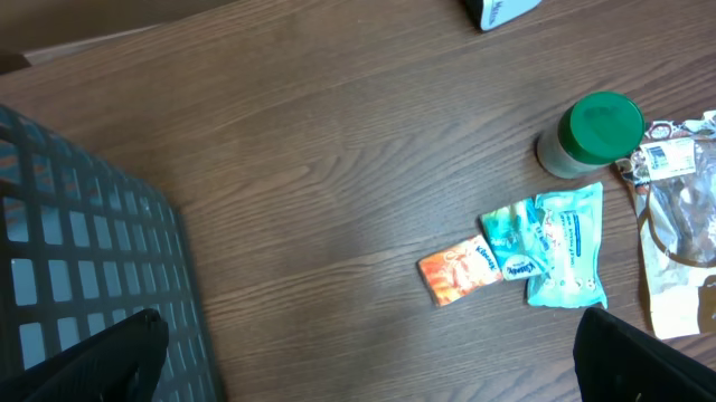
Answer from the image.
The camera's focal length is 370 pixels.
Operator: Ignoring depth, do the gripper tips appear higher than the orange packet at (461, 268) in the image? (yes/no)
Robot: No.
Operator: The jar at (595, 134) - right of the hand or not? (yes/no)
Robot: yes
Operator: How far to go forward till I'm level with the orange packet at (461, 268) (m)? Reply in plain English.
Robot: The approach-axis offset between the TCP and the orange packet at (461, 268) is 0.235 m.
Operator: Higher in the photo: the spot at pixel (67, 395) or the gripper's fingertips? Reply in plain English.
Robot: In the photo, the gripper's fingertips appear higher than the spot at pixel (67, 395).
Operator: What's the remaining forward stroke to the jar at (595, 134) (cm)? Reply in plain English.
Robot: For the fingertips to be even with the jar at (595, 134), the arm must advance 25.4 cm.
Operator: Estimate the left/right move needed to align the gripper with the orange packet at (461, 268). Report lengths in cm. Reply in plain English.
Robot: To line the gripper up with the orange packet at (461, 268), it needs to move 10.5 cm to the right.
